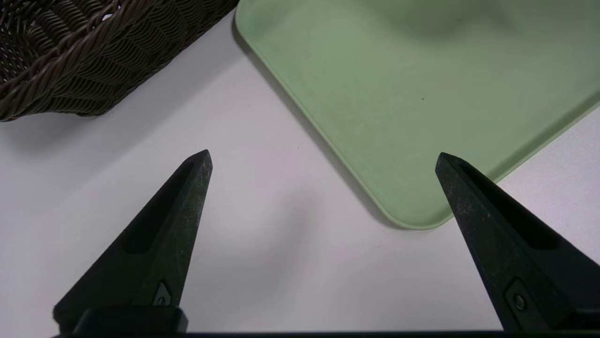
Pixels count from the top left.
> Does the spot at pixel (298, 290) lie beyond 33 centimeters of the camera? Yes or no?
No.
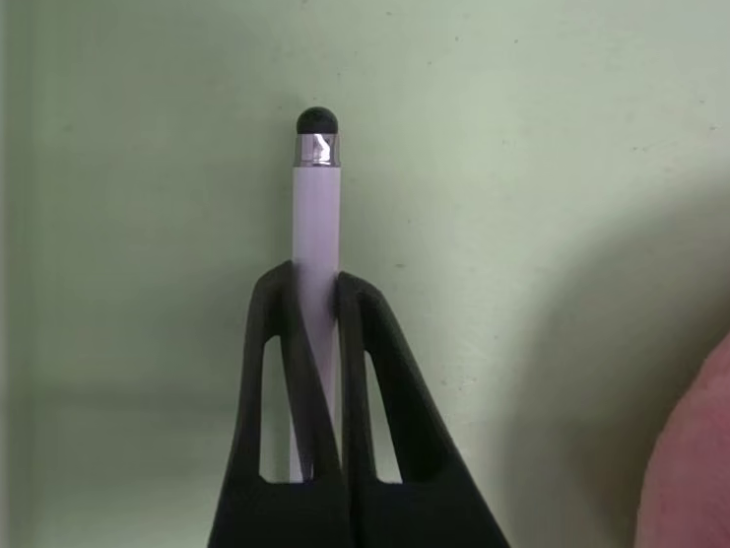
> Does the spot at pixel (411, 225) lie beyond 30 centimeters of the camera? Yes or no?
No.
